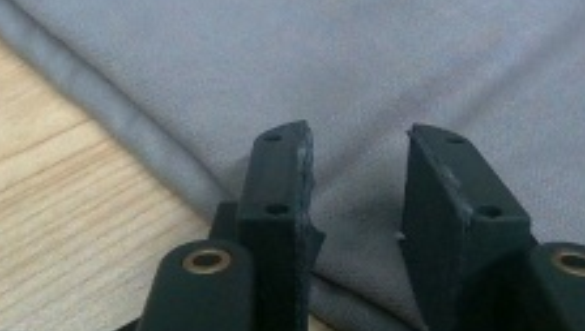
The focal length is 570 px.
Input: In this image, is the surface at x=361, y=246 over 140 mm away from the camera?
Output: No.
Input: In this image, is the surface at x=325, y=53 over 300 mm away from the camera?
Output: No.
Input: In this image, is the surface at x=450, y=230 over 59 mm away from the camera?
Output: Yes.
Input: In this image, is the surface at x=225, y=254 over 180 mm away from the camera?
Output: No.
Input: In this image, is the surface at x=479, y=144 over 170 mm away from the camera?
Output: No.
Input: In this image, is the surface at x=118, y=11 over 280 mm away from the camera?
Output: No.
